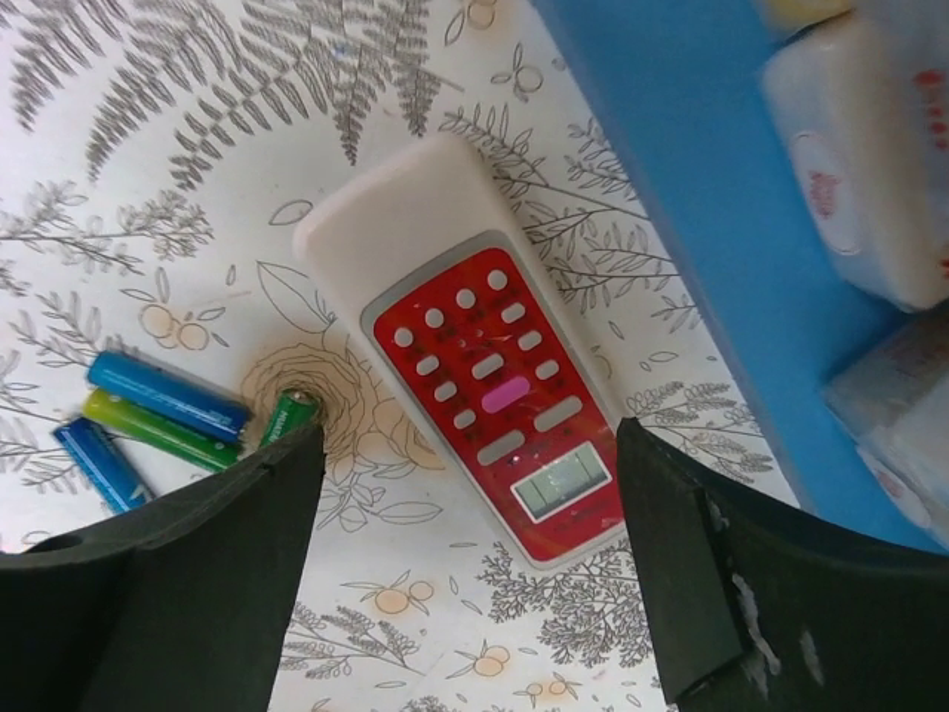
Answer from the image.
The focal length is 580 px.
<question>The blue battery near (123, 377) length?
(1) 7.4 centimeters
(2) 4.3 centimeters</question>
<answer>2</answer>
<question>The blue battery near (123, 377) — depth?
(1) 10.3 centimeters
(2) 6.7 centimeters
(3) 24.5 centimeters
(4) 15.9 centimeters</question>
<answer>4</answer>
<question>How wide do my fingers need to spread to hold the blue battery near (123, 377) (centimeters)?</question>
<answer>1.1 centimeters</answer>
